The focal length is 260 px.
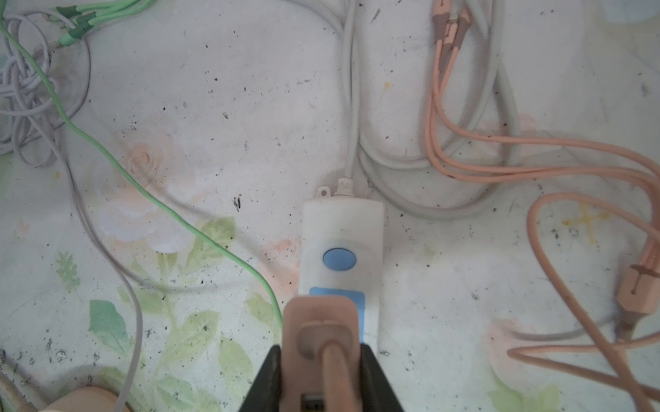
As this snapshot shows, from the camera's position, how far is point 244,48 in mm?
207

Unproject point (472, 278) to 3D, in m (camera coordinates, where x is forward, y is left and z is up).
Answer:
(0.170, -0.093, -0.045)

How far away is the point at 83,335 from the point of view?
21.0 centimetres

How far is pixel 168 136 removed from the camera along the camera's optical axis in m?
0.211

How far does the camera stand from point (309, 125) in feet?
0.637

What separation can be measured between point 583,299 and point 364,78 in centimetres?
19.3

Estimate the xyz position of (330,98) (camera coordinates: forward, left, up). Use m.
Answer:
(0.193, 0.000, 0.074)

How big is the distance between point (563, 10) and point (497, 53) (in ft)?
0.184

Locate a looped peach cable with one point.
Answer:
(555,146)

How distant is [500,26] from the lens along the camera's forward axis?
0.541ft

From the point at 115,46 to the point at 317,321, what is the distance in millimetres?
291

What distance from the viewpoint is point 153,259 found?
0.205m

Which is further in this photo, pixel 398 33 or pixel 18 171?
pixel 18 171

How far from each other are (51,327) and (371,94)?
331 mm

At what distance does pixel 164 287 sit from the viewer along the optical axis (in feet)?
0.662

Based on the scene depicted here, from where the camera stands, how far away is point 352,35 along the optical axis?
0.612 feet

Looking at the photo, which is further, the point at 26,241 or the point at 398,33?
the point at 26,241

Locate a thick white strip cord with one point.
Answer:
[351,90]

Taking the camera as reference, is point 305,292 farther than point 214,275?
No
